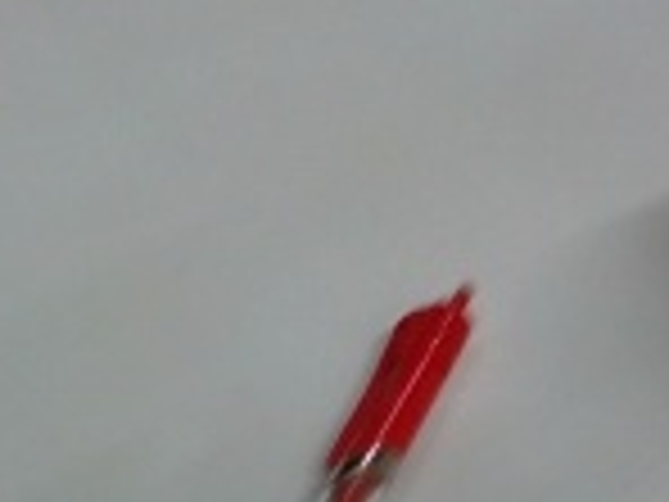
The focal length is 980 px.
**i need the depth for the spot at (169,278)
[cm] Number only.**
24.7

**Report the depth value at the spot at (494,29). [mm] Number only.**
325

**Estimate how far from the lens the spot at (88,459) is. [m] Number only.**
0.210

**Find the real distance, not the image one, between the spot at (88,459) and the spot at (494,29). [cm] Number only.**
19.5

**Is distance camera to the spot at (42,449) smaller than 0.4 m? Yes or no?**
yes

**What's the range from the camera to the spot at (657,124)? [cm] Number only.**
29.6

